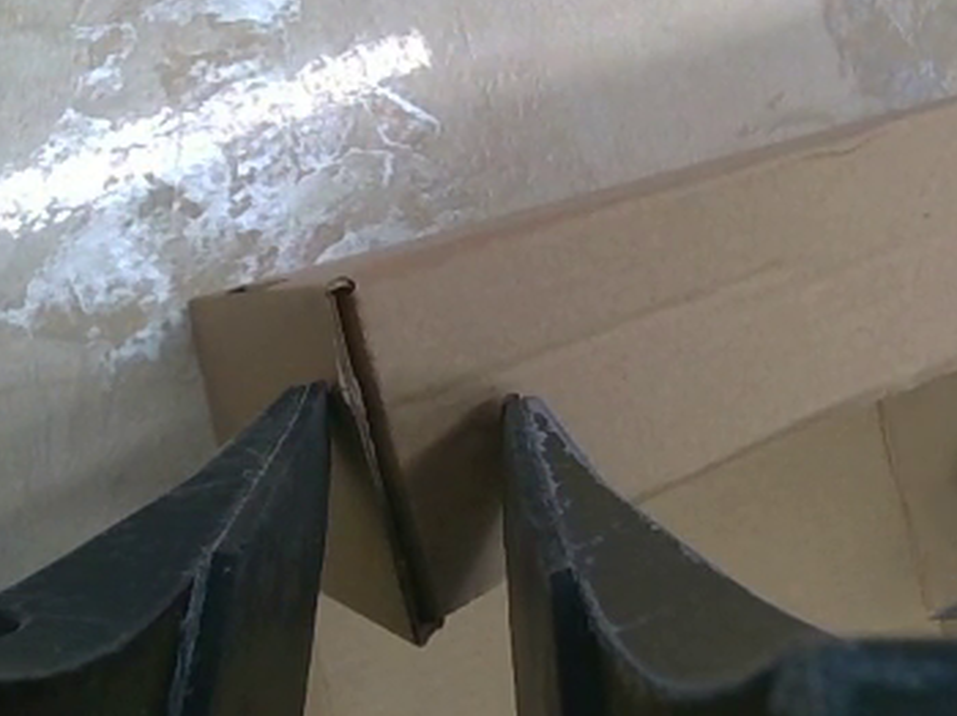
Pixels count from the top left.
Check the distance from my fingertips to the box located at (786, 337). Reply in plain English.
Distance is 62 millimetres.
